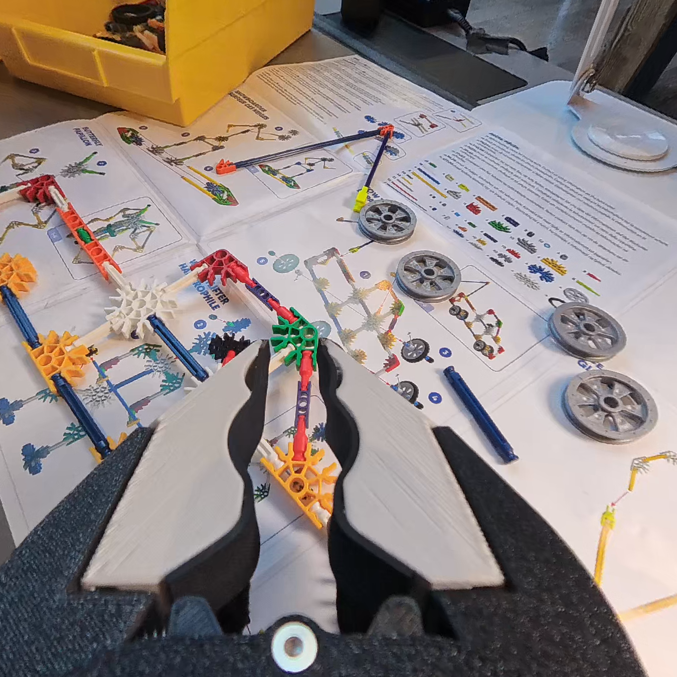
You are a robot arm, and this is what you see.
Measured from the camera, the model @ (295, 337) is 7.9 in away.
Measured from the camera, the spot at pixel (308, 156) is 13.3 in away.
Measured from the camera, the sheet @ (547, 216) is 12.5 in away.
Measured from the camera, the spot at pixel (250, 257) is 10.2 in away.
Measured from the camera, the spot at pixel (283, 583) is 5.6 in away.
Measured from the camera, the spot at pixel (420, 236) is 11.4 in away.
